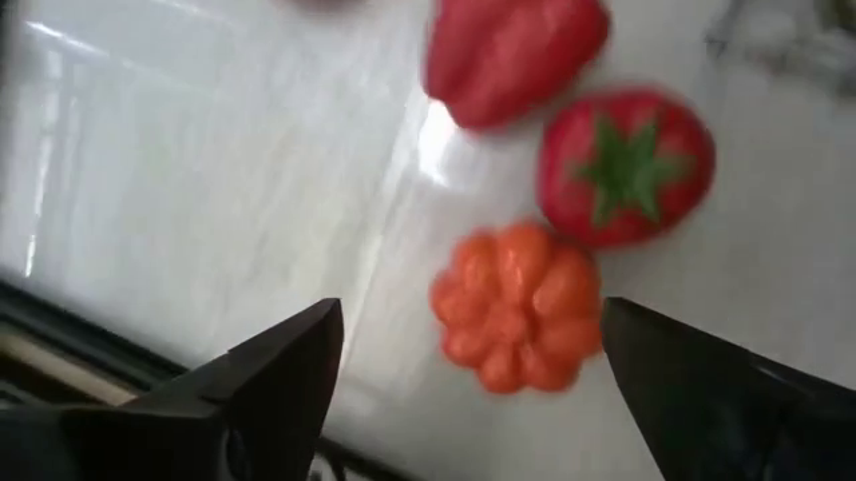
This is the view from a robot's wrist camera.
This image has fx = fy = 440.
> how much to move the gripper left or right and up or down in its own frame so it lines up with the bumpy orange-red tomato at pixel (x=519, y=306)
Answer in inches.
1.0 in to the right, then 1.2 in down
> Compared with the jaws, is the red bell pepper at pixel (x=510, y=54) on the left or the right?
Right
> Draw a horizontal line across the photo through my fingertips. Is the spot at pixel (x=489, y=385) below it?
Yes
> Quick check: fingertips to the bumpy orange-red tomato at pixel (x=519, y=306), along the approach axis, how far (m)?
0.065 m
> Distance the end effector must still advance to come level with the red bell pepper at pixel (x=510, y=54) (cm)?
8.0 cm
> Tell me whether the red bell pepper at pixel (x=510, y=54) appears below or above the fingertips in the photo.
Above
